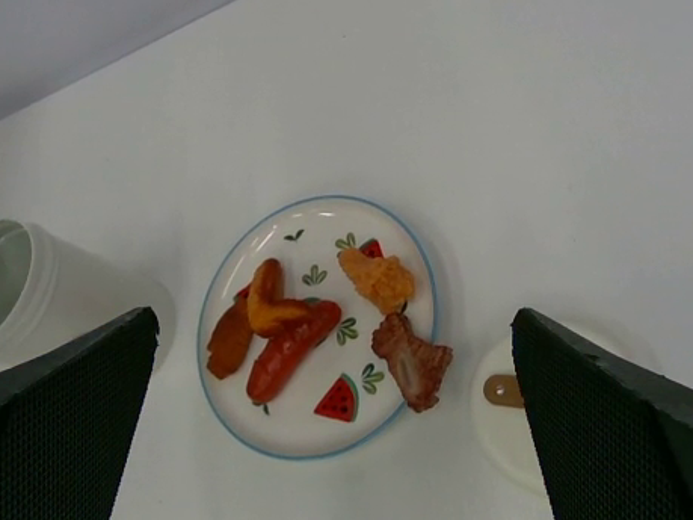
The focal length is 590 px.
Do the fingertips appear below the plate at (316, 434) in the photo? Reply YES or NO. NO.
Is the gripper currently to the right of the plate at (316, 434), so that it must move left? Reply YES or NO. YES.
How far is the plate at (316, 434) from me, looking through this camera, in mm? About 424 mm.
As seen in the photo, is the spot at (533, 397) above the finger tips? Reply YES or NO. NO.
